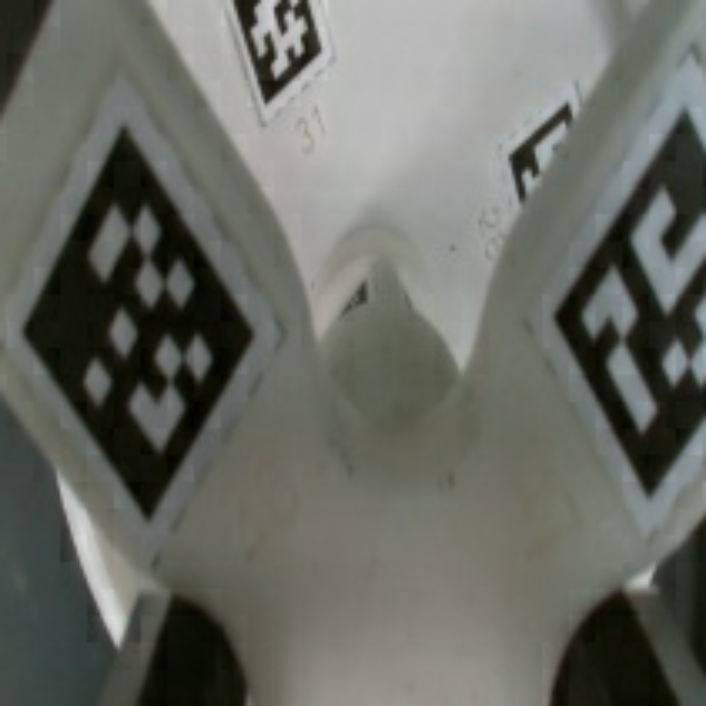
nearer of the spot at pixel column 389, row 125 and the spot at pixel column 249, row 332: The spot at pixel column 249, row 332.
